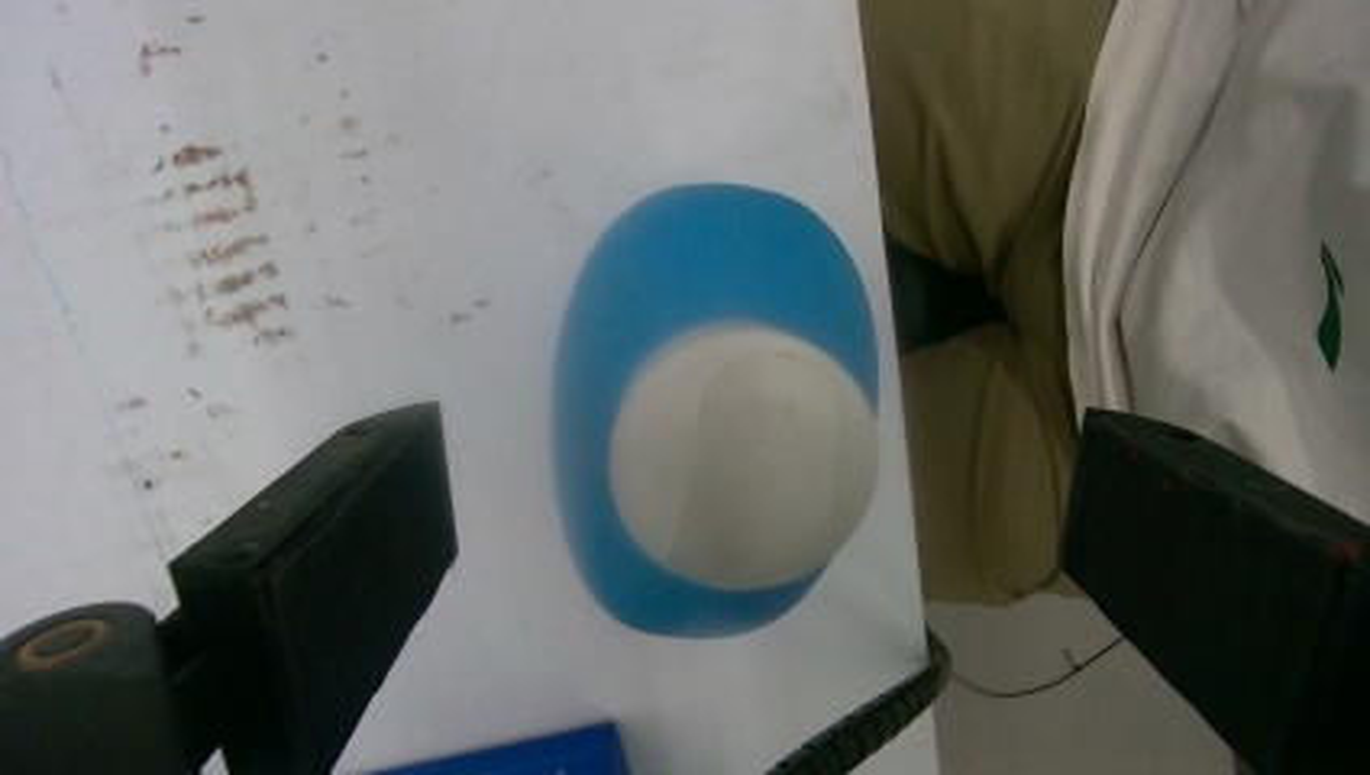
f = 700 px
[INFO] viewer distance to the white cap: 3 inches
[INFO] lens-to-bottle distance: 4 inches
